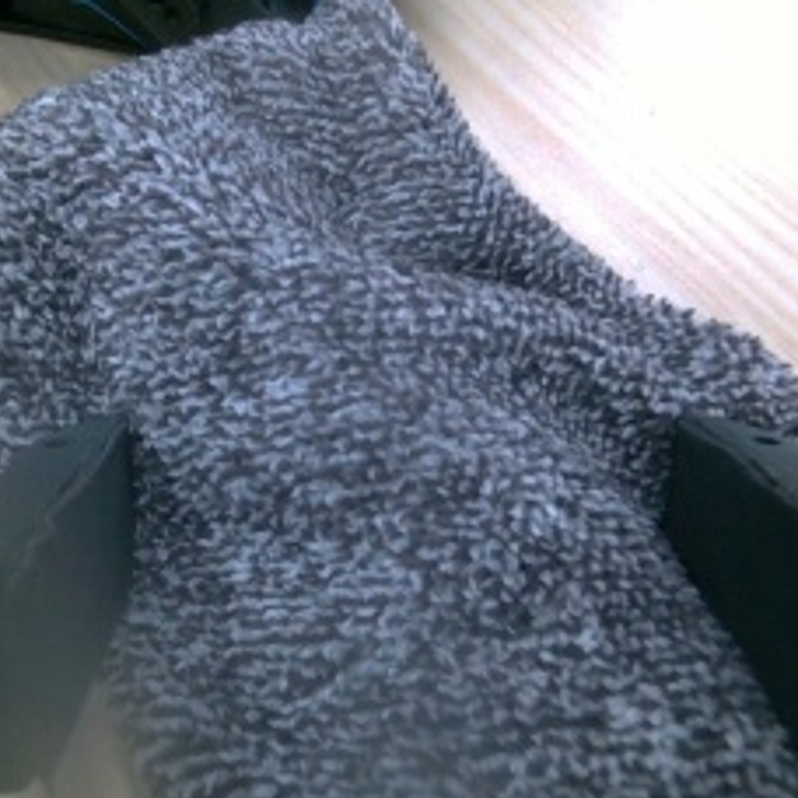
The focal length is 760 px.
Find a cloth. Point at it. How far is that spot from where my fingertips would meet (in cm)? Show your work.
Where the fingertips would meet: at (395, 463), depth ≈ 11.2 cm
Cloth: at (400, 491), depth ≈ 8.4 cm
Forward = object depth - fingertip depth = 8.4 - 11.2 = -2.8 cm
Right of the fingertips ≈ -0.2 cm
Down from the fingertips ≈ 0.2 cm
Straight-line distance = sqrt(forward^2 + right^2 + down^2) = sqrt((-2.8)^2 + (-0.2)^2 + 0.2^2) = 2.8 cm
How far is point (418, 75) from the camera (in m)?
0.12
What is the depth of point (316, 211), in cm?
11.0
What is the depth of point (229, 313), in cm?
9.5
